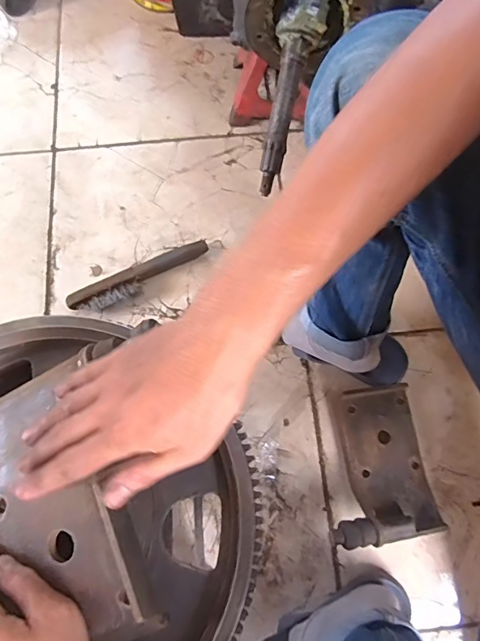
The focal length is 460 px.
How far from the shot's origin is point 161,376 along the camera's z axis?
0.870 feet

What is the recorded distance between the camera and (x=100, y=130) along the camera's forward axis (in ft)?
2.788

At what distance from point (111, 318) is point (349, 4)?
20.36 inches

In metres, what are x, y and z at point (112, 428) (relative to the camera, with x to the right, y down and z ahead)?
(-0.075, 0.063, 0.269)

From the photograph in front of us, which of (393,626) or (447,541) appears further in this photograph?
(447,541)

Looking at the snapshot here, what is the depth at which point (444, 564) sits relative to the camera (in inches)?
24.33

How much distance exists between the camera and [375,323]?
0.568m

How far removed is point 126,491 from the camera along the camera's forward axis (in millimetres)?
272

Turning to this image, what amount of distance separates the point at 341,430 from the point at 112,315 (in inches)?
15.41

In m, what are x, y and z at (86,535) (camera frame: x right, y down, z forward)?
(-0.105, 0.147, 0.313)

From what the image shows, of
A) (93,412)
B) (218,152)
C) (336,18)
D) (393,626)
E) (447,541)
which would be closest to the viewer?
(93,412)

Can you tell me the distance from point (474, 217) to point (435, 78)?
0.130 meters

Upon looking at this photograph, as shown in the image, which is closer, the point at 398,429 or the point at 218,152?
the point at 398,429

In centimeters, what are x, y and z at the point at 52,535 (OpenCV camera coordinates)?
(-13.0, 14.9, 31.9)

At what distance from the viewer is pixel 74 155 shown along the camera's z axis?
831 mm

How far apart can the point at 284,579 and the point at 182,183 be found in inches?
25.35

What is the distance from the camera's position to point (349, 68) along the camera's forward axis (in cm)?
31.2

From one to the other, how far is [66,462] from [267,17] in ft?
1.687

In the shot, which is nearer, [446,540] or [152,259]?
[446,540]

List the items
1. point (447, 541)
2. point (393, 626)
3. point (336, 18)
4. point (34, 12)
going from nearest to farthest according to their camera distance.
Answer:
point (393, 626), point (336, 18), point (447, 541), point (34, 12)

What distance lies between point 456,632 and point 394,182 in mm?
617

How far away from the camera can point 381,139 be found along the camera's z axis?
24.2cm

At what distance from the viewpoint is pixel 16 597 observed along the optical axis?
0.292 metres
